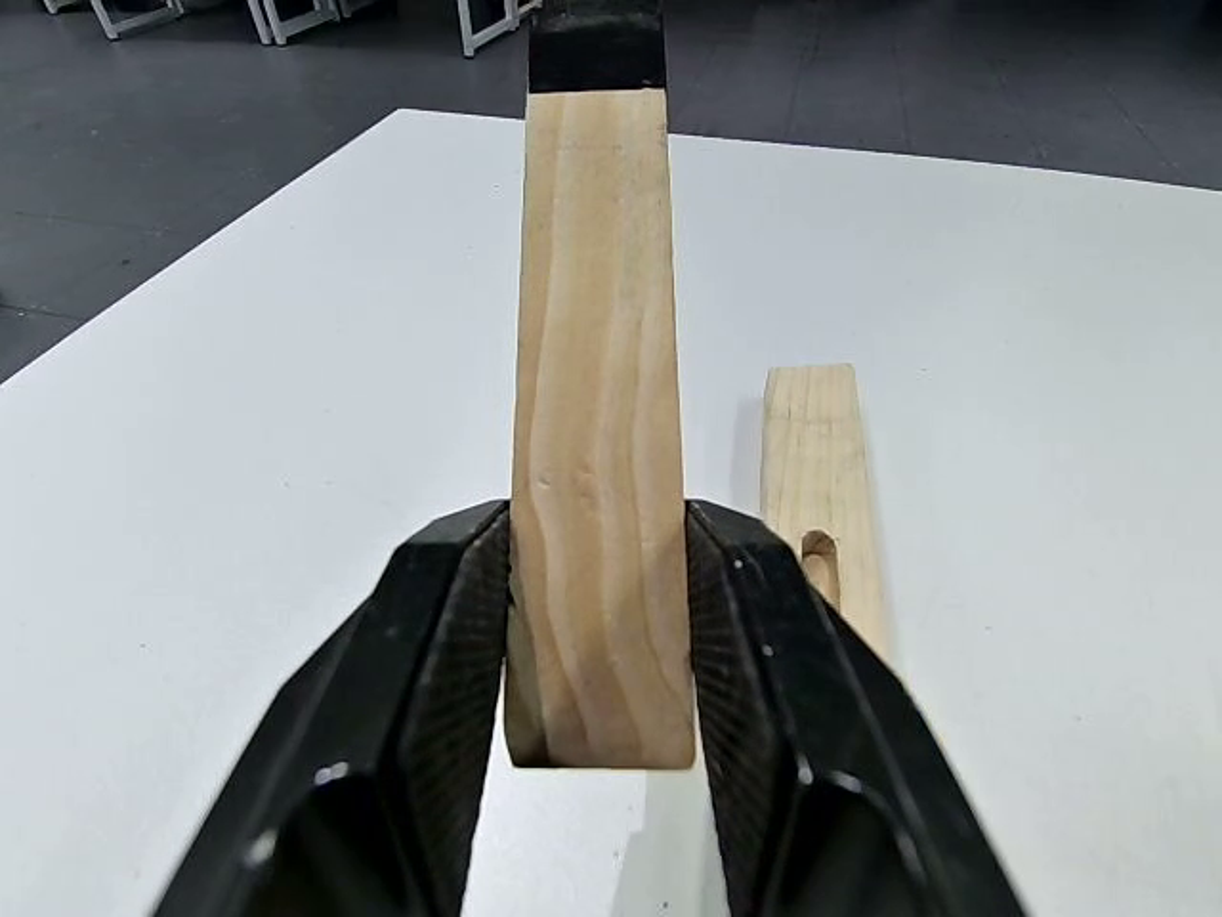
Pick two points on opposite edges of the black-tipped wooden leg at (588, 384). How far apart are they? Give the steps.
Actual size ≈ 2.8 cm
Edges: (516, 384), (678, 384)
Size in the image = 678 - 516 = 162 px
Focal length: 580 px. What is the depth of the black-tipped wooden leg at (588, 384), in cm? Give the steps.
Depth = focal length × actual size / size in the image = 580 × 2.8 / 162 = 10.0 cm
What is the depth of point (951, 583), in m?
0.222
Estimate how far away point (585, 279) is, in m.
0.102
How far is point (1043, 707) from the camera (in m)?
0.190
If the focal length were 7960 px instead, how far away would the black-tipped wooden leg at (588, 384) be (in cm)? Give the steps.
Depth = focal length × actual size / size in the image = 7960 × 2.8 / 162 = 137.6 cm
